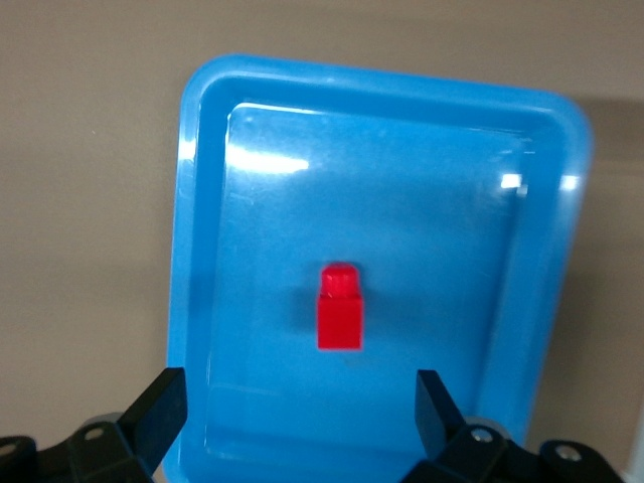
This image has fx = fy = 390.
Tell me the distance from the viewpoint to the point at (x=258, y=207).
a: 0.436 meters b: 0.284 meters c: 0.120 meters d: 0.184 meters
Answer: b
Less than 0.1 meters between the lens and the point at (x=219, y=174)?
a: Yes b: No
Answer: b
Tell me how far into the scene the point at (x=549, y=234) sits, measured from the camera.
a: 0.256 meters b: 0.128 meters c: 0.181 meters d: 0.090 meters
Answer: a
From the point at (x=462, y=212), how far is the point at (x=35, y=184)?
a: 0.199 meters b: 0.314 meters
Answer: b
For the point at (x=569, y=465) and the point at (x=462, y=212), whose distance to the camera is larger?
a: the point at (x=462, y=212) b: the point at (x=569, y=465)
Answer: a
